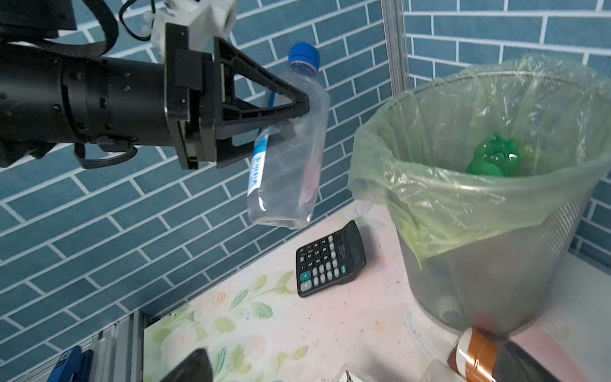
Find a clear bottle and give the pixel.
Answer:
[289,168]

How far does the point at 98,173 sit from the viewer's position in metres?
0.539

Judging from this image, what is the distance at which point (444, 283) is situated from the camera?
13.66 inches

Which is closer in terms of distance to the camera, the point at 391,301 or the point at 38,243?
the point at 391,301

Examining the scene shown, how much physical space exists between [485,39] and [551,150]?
8.74 inches

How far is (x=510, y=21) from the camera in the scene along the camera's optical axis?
0.402m

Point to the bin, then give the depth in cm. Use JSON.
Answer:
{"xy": [487, 273], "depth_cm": 29.5}

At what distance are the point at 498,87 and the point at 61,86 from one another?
46.3 cm

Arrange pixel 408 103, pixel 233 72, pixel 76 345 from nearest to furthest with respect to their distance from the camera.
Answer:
1. pixel 233 72
2. pixel 408 103
3. pixel 76 345

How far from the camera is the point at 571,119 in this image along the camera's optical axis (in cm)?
30.3

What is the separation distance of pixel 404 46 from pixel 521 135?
1.179 ft

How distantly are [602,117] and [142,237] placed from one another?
28.74 inches

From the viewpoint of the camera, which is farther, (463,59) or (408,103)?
(463,59)

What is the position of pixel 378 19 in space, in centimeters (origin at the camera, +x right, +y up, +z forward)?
(16.3, 35.0, 61.7)

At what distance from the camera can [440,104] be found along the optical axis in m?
0.422

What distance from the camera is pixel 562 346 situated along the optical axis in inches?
13.42

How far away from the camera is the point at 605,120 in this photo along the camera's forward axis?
0.253 metres

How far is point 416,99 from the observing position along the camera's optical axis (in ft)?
1.355

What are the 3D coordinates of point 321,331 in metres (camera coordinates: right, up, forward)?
(0.031, -0.224, 0.486)
